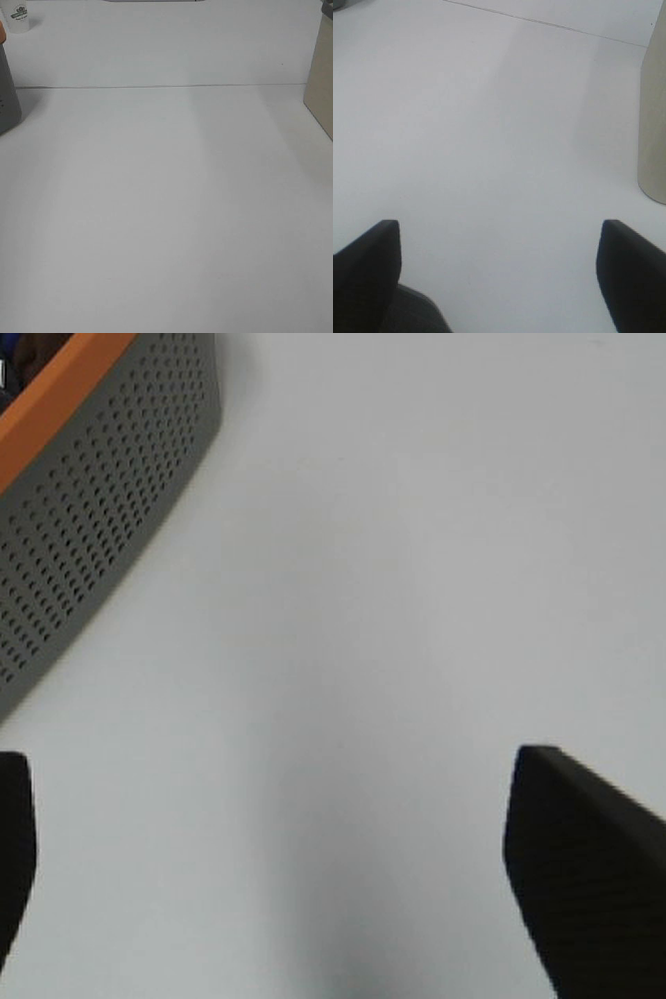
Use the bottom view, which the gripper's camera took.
The grey perforated basket at (68, 524) lies to the gripper's left.
The forward offset of the grey perforated basket at (68, 524) from the gripper's fingertips along the gripper's pointing direction is 307 mm.
